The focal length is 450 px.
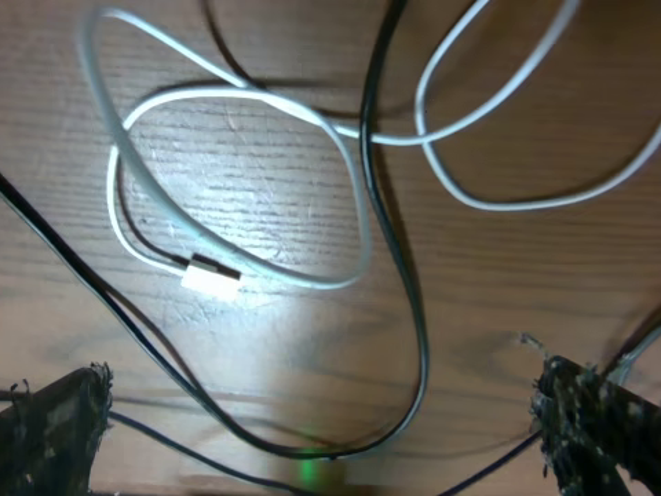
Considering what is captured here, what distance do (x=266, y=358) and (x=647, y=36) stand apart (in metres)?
0.222

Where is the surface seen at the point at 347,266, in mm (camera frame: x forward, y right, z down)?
(217, 8, 9)

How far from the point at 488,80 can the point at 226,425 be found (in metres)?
0.245

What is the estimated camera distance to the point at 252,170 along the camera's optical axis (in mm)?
187

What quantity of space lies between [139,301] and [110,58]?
118mm

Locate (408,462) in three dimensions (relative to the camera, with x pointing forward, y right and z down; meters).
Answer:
(0.316, 0.054, 0.150)

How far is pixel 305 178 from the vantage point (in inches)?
7.48

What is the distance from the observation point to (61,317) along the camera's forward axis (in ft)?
0.751

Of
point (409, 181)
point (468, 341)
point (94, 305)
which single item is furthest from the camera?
point (468, 341)

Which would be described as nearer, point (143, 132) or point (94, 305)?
point (143, 132)

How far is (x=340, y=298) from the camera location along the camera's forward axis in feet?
0.749

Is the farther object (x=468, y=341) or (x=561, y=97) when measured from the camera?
(x=468, y=341)

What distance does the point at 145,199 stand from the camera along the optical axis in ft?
0.630

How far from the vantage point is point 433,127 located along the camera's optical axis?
18.0cm

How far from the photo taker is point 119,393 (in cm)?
26.4

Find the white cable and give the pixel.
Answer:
[243, 91]

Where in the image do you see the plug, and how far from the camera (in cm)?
[210,280], 21.7 cm

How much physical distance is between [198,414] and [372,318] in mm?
131

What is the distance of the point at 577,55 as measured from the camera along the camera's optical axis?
0.167 metres
